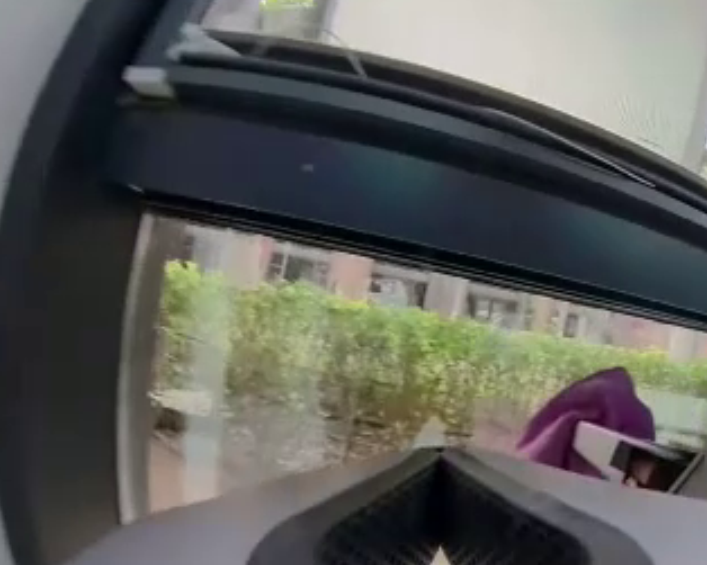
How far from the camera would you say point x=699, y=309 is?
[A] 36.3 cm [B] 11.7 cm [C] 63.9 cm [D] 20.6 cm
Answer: D
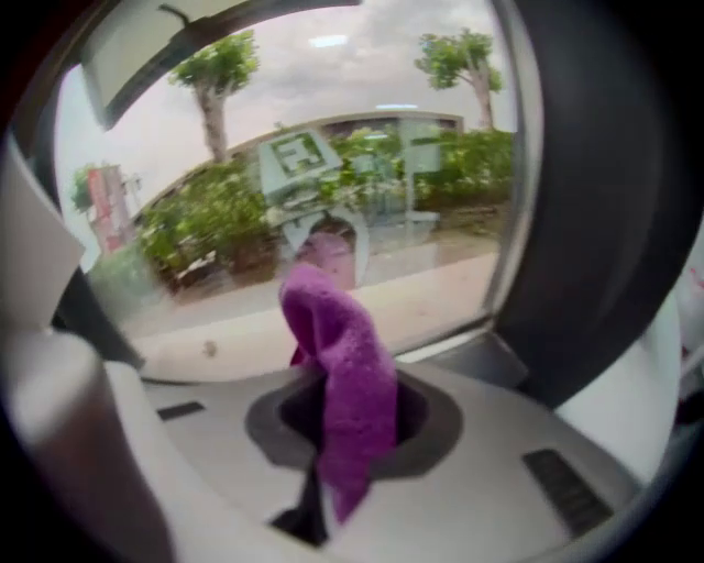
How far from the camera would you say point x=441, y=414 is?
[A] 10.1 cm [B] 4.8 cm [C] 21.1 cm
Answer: B
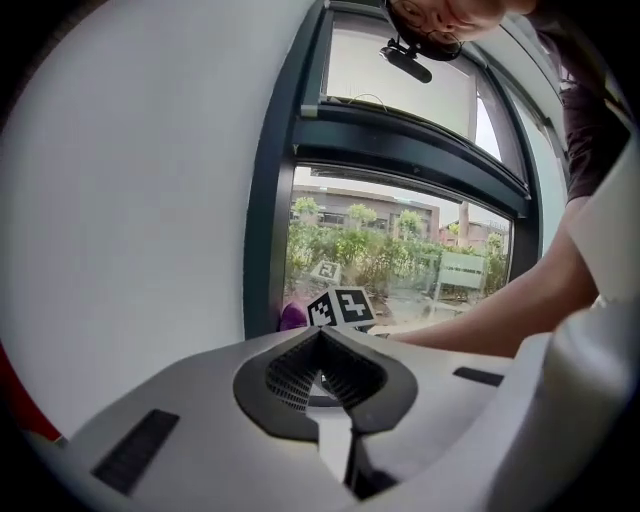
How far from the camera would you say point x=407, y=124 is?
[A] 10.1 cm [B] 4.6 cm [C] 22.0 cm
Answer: C
